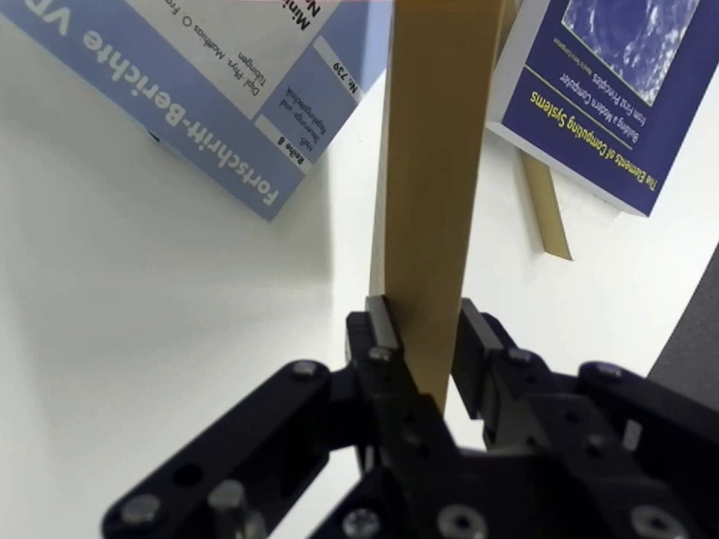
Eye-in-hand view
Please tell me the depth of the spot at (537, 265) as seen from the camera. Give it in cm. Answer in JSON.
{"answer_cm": 42.4}
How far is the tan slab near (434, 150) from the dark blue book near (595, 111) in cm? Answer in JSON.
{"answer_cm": 24.9}
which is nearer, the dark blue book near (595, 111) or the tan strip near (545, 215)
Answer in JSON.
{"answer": "dark blue book"}
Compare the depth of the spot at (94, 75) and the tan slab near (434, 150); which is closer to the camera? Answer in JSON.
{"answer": "tan slab near (434, 150)"}
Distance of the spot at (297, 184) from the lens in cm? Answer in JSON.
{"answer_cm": 25.8}
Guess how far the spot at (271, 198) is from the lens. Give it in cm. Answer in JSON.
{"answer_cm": 25.2}
